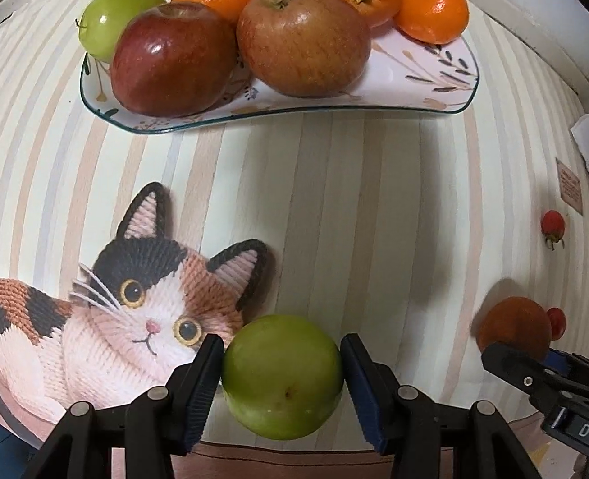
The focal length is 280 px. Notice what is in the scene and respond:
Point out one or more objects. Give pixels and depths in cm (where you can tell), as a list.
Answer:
- green apple [283,375]: 8.5 cm
- cat-shaped mat [120,321]: 13.2 cm
- patterned plate [413,110]

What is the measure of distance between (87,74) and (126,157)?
68 millimetres

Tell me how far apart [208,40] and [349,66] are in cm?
6.3

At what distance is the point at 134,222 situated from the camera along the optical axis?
13.8cm

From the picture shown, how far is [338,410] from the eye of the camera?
0.142 meters

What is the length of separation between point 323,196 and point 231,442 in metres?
0.157

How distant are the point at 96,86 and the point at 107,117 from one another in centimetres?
3.5

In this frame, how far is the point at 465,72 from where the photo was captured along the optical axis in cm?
15.0

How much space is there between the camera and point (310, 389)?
8.5cm

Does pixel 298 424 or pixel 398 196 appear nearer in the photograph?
pixel 298 424

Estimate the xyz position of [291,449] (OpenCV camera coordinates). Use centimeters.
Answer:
(0.0, 12.9, 13.6)

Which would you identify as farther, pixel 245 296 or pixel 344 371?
pixel 245 296

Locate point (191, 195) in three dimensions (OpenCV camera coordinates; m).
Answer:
(-0.056, -0.025, 0.143)

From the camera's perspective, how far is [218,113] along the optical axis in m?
0.124

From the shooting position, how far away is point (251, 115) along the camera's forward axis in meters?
0.121

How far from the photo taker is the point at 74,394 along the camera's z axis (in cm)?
12.1

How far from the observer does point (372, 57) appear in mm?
157

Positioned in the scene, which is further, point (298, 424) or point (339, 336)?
point (339, 336)
